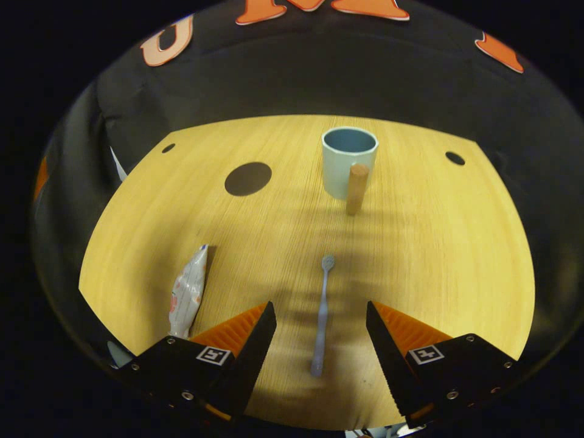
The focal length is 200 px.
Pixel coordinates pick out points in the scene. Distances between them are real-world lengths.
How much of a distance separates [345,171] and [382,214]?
0.269ft

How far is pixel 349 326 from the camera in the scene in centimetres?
16.3

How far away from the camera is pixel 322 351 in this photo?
15.1cm

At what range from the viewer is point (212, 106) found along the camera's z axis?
0.429 metres

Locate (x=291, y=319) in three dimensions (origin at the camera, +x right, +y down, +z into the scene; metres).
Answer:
(-0.003, 0.117, 0.177)

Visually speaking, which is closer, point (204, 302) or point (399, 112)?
point (204, 302)

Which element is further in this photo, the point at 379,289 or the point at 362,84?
the point at 362,84

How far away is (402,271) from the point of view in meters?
0.185

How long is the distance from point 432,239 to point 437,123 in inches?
13.50

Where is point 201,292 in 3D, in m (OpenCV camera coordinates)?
(-0.109, 0.096, 0.197)

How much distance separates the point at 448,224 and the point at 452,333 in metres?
0.165

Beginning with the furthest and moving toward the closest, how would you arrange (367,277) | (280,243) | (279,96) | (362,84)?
1. (279,96)
2. (362,84)
3. (280,243)
4. (367,277)

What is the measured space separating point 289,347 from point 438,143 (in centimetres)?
48.4

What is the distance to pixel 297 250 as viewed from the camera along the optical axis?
0.223 metres

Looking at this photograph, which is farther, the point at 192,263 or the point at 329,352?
the point at 192,263

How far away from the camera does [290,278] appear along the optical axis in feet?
0.669

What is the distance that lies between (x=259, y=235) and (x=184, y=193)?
193 millimetres

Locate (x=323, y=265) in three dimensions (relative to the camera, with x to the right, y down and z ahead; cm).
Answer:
(3.3, 5.8, 20.5)

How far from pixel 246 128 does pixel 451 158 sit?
46.7 centimetres

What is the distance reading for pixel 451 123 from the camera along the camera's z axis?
285 millimetres

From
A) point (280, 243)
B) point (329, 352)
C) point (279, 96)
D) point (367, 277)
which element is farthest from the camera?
point (279, 96)

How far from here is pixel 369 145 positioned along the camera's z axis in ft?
0.675

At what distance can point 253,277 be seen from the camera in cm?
21.1
